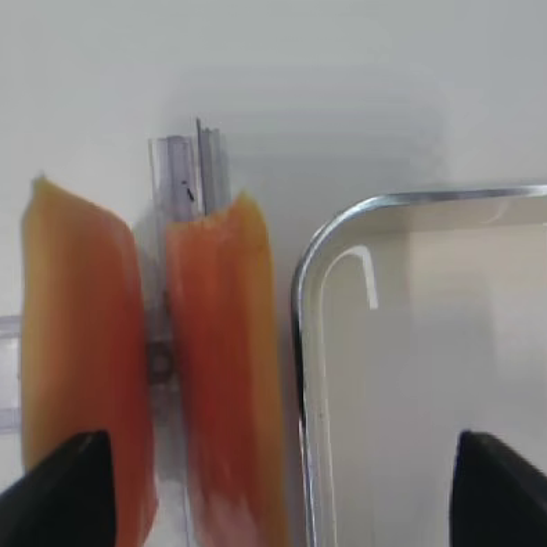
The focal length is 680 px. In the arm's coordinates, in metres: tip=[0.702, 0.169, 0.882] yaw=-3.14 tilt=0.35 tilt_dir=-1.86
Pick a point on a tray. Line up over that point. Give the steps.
Tray: at (543, 317)
Spot straight below the gripper: (281, 454)
Offset right in the image ≈ 0.097 m
Offset up in the image ≈ 0.018 m
Image right, in the arm's axes = (cos(yaw), sin(yaw)) = (cos(-3.14), sin(-3.14)) = (-1.000, -0.002)
Image up, in the arm's axes = (-sin(yaw), cos(yaw)) = (0.002, -1.000)
Move = offset right × image right + offset up × image up = 0.097 × (-1.000, -0.002) + 0.018 × (0.002, -1.000) = (-0.097, -0.018) m
Goal = tip + move = (0.702, 0.169) + (-0.097, -0.018) = (0.605, 0.151) m
Distance to move = √((-0.097)² + (-0.018)²) = 0.099 m
Lined up to begin with (within 0.02 m)? 0.099 ≥ 0.02, so no
